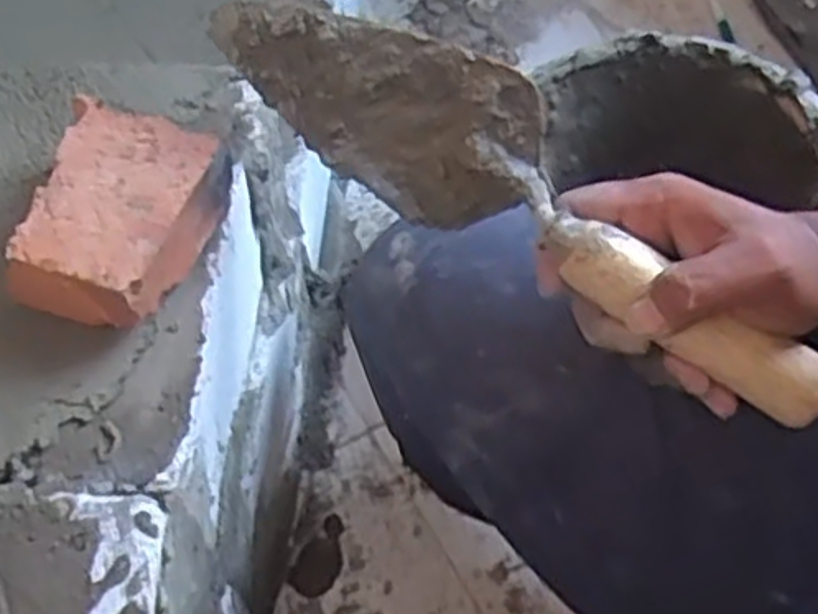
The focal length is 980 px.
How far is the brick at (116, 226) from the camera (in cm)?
47.1
